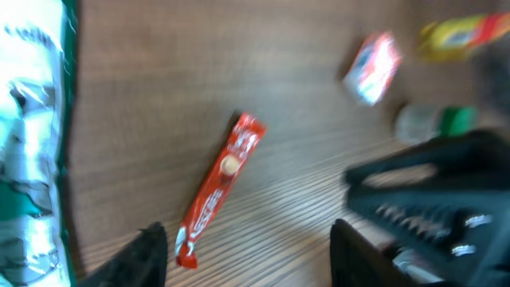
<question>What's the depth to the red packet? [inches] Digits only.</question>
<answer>9.5</answer>
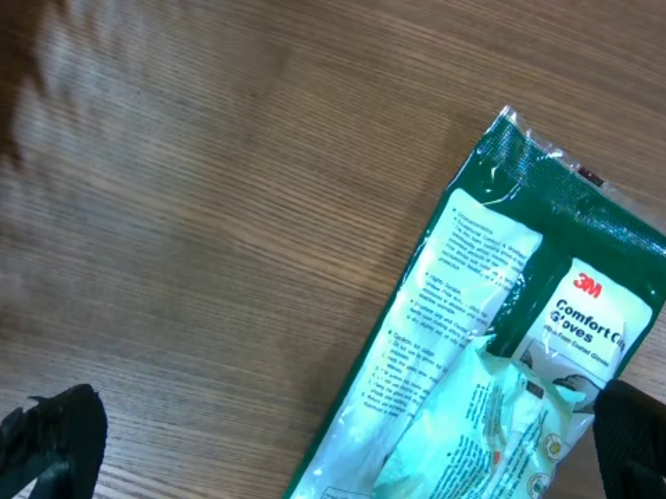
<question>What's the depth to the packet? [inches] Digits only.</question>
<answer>9.1</answer>
